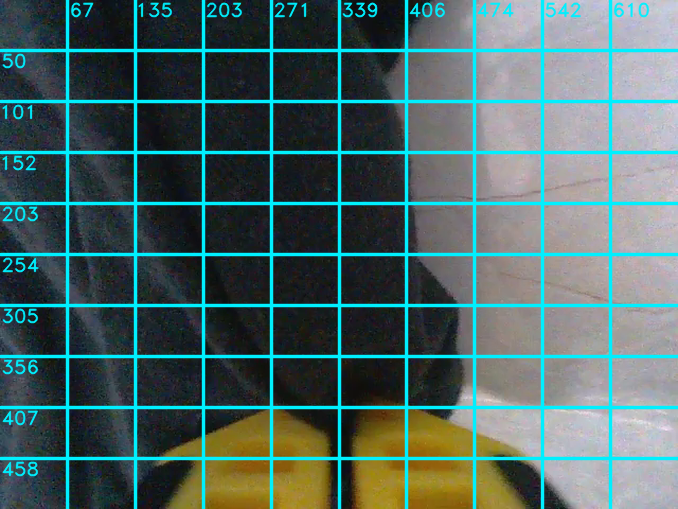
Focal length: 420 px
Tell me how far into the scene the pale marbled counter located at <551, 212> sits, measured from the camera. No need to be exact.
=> 8 cm
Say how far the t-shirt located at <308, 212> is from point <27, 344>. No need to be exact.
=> 14 cm
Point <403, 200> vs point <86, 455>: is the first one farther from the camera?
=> no
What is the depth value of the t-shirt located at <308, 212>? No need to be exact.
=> 7 cm
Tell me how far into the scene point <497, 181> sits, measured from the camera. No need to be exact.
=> 8 cm
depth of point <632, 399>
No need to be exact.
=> 8 cm
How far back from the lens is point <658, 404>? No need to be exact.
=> 8 cm
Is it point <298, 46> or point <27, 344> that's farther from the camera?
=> point <27, 344>
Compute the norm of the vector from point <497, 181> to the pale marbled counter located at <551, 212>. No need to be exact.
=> 1 cm
